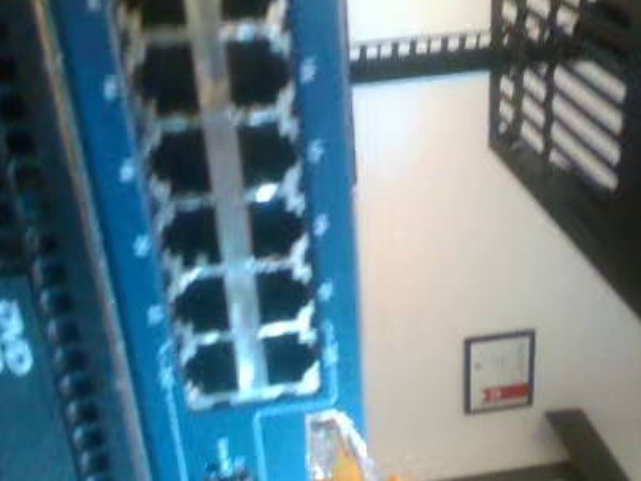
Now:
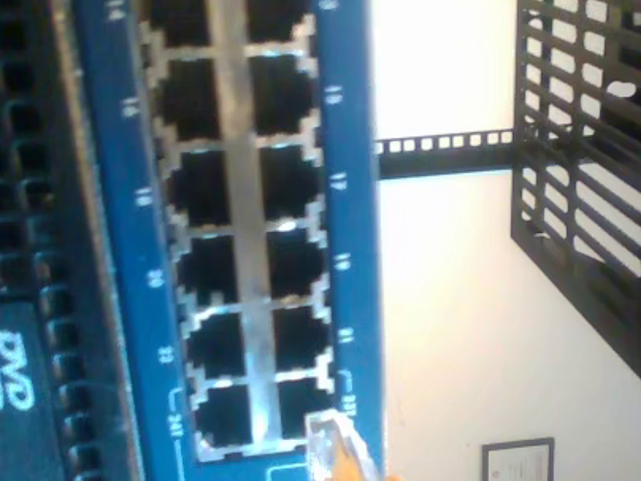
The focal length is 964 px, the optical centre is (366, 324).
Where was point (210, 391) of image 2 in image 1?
[198, 346]
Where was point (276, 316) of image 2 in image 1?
[258, 279]
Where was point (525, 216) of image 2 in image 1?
[502, 128]
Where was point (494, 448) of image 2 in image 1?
[476, 341]
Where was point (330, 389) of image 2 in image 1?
[312, 341]
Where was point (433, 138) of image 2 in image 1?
[411, 43]
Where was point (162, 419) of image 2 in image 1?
[154, 375]
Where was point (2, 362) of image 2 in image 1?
[0, 330]
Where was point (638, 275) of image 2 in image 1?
[613, 193]
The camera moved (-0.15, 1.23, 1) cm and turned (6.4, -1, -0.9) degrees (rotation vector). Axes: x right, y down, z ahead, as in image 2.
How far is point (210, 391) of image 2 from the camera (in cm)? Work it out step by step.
In image 1: (198, 346)
Lens distortion: small
With the camera's turn undone = (198, 346) rotated by (-6.4, 1, 0.9) degrees = (213, 452)
Shift in y = 452 − 391 = 61 px
Pixels from centre = 452 − 324 = 128 px
Depth = (focal length × move down − pixels from centre × move ahead) / shift = (964 × 1.23 − 128 × 1) / 61 = (1185.72 − 128) / 61 = 1057.72 / 61 = 17.3 cm
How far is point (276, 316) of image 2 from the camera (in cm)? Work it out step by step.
In image 1: (258, 279)
Lens distortion: small
With the camera's turn undone = (258, 279) rotated by (-6.4, 1, 0.9) degrees = (275, 385)
Shift in y = 385 − 316 = 69 px
Pixels from centre = 385 − 324 = 61 px
Depth = (focal length × move down − pixels from centre × move ahead) / shift = (964 × 1.23 − 61 × 1) / 69 = (1185.72 − 61) / 69 = 1124.72 / 69 = 16.3 cm
